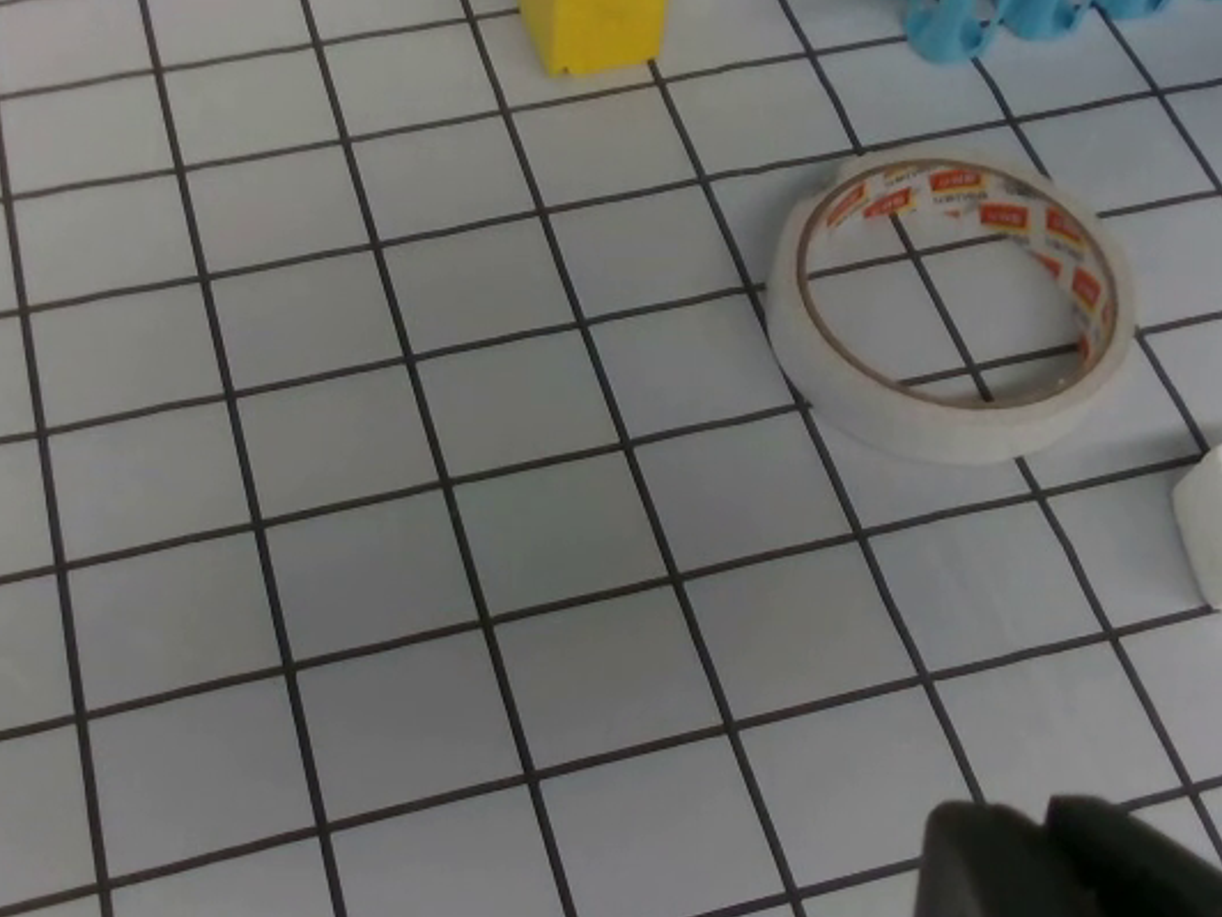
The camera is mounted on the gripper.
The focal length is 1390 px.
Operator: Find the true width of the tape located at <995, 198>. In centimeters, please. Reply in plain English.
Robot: A grasp on the tape located at <995, 198> requires a jaw opening of about 9.6 centimetres.
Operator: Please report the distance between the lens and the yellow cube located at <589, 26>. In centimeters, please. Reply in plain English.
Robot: The range from the camera to the yellow cube located at <589, 26> is 43.9 centimetres.
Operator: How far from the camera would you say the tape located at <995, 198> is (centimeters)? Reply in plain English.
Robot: The photo places the tape located at <995, 198> at a depth of 41.2 centimetres.
